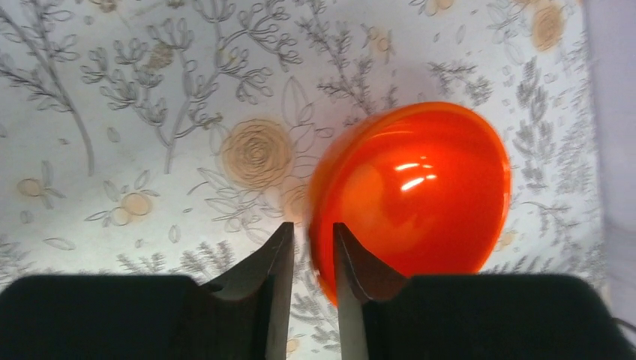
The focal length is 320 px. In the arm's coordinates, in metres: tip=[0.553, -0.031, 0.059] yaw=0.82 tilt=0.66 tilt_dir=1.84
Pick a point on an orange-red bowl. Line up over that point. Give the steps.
Orange-red bowl: at (412, 178)
Going straight down, the gripper lands at: (288, 194)
Gap right in the image ≈ 0.068 m
Gap up in the image ≈ 0.010 m
Image right, in the arm's axes = (cos(yaw), sin(yaw)) = (cos(0.82), sin(0.82)) = (0.682, 0.731)
Image up, in the arm's axes = (-sin(yaw), cos(yaw)) = (-0.731, 0.682)
Move = gap right * image right + gap up * image up = 0.068 * (0.682, 0.731) + 0.010 * (-0.731, 0.682) = (0.039, 0.057) m
Target = tip + move = (0.553, -0.031) + (0.039, 0.057) = (0.592, 0.026) m
Distance to move = sqrt(0.039^2 + 0.057^2) = 0.069 m
Lined up before moving (within 0.02 m)? 0.069 >= 0.02, so no
